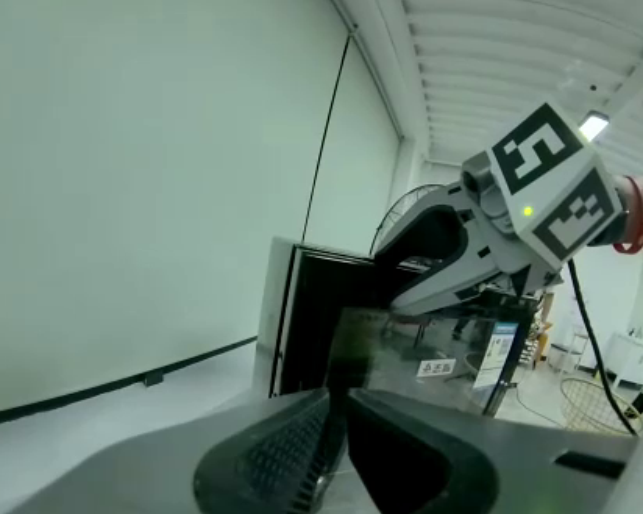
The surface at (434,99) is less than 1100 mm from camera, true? no
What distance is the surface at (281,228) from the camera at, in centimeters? 126.5 cm
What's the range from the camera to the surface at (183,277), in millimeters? 817 mm
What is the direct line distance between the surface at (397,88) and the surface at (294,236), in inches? 71.9 in
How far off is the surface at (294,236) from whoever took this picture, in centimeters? 137.7 cm
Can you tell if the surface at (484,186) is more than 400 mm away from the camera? no
